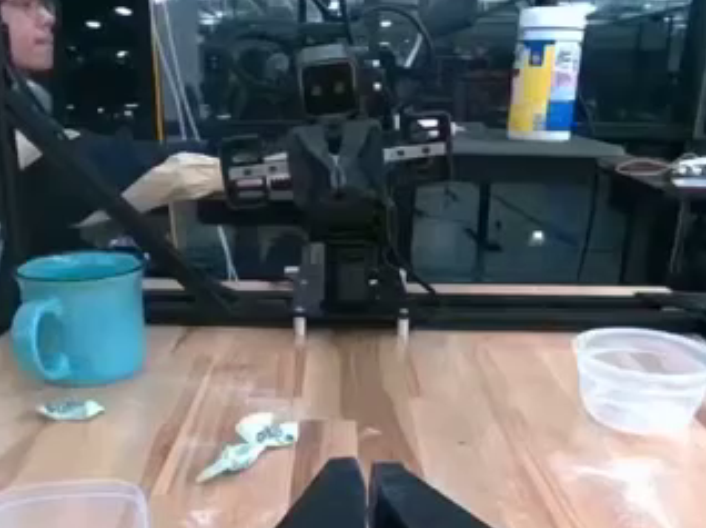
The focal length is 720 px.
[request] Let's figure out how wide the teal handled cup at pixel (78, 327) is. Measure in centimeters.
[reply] Around 10.8 cm, I'd say.
